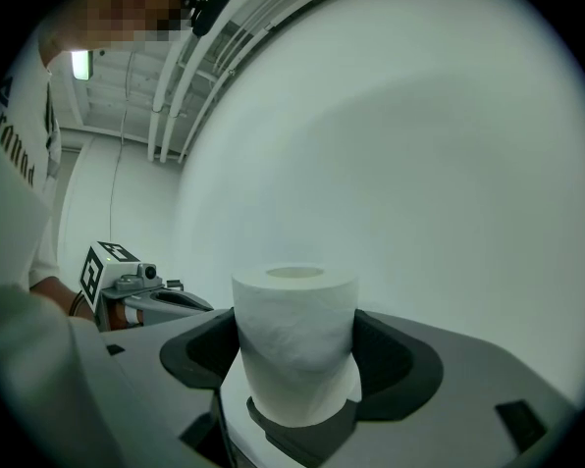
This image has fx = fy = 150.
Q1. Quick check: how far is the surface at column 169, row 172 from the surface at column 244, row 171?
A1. 238.4 centimetres

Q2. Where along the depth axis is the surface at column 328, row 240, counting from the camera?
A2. 20.1 centimetres

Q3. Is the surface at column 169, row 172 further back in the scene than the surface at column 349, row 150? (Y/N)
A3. Y

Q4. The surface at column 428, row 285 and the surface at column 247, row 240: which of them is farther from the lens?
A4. the surface at column 247, row 240

